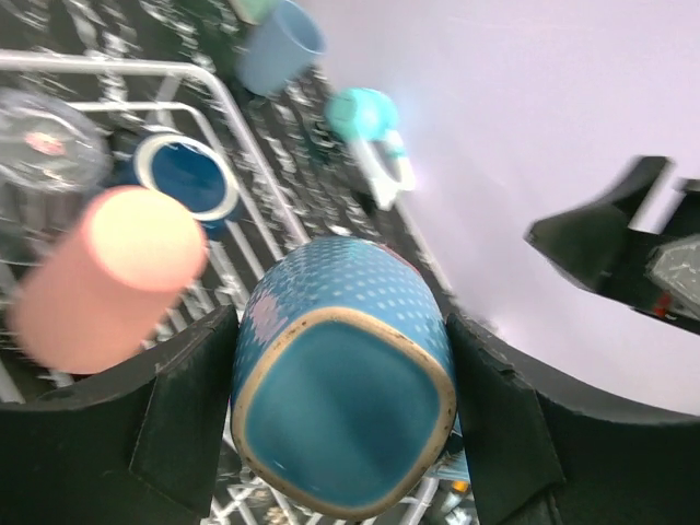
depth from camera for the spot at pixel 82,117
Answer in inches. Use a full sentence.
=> The estimated depth of the spot at pixel 82,117 from the camera is 10.6 in.
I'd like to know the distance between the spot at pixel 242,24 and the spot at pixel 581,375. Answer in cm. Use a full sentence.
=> The Euclidean distance from the spot at pixel 242,24 to the spot at pixel 581,375 measures 80.8 cm.
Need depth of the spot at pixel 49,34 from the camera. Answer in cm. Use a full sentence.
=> The distance from the camera to the spot at pixel 49,34 is 39.5 cm.
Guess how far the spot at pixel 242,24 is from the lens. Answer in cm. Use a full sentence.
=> From where the picture was taken, the spot at pixel 242,24 is about 62.2 cm away.
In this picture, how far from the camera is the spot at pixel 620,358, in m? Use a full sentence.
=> Measured from the camera, the spot at pixel 620,358 is 0.715 m away.
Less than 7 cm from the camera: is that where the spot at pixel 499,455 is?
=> nope
